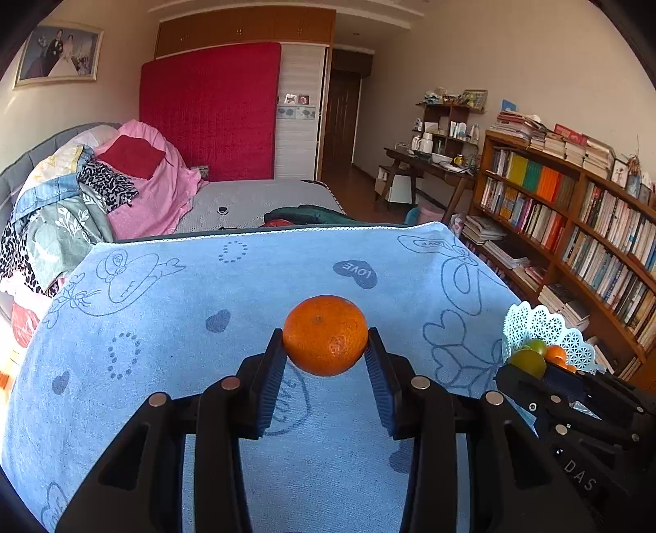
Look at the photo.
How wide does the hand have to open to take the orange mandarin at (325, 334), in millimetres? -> 37 millimetres.
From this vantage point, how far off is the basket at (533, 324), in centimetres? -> 26.3 centimetres.
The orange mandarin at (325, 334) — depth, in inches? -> 4.0 inches.
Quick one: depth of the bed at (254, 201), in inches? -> 62.9 inches.
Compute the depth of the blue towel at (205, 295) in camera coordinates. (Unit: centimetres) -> 31.0 centimetres.
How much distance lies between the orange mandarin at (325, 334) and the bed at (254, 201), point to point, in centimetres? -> 164.3 centimetres.
